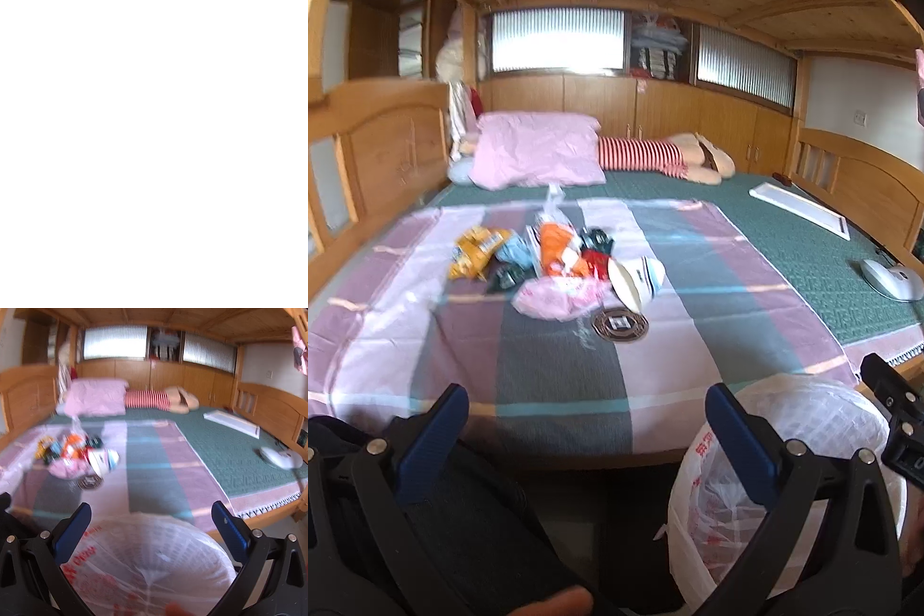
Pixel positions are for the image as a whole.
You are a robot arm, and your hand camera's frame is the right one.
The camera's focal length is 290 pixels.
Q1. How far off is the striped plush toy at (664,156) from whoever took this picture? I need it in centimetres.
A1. 111.9 centimetres

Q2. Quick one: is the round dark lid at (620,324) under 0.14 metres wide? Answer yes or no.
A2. Yes

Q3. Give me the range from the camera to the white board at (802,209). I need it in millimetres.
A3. 988 millimetres

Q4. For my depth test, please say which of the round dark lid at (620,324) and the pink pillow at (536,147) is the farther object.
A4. The pink pillow

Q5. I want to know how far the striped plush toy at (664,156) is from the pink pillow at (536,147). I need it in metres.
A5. 0.552 metres

